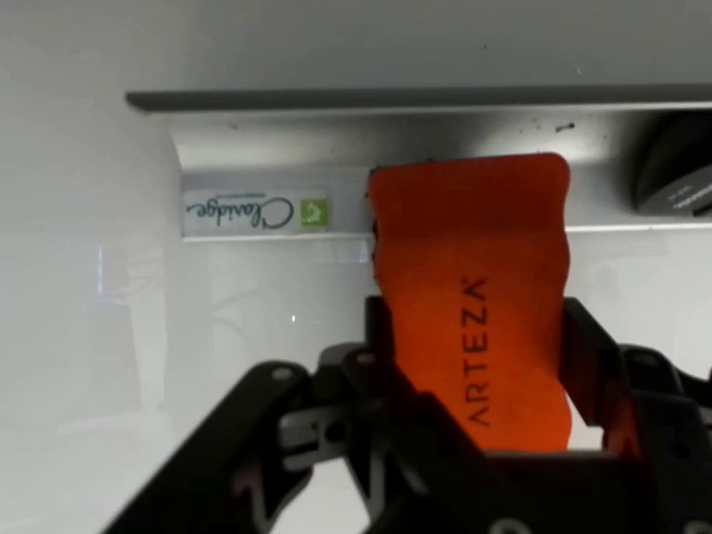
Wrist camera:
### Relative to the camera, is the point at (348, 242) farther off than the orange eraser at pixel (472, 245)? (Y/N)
Y

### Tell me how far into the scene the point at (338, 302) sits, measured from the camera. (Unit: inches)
8.3 in

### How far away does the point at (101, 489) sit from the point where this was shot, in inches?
9.4 in

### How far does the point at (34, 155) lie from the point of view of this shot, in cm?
20.0 cm

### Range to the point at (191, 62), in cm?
19.3 cm

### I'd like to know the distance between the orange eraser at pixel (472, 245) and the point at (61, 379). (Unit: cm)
17.4 cm

